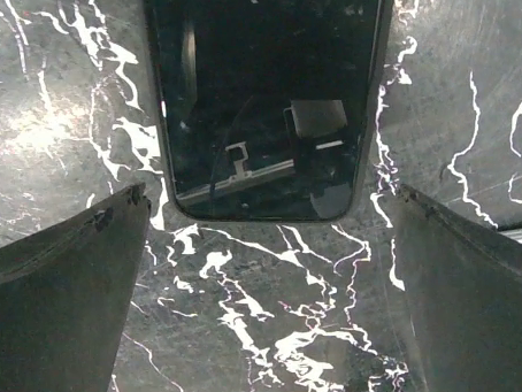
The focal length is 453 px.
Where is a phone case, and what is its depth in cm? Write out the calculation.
Position in the image: (267, 25)
Opposite edges: (151, 36), (376, 36)
Size in the image = 376 − 151 = 225 px
Physical size ≈ 7.1 cm
Depth = focal length × physical size / size in the image = 453 × 7.1 / 225 = 14.3 cm
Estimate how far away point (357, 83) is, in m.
0.15
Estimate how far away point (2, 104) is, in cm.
16.6
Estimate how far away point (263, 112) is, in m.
0.16
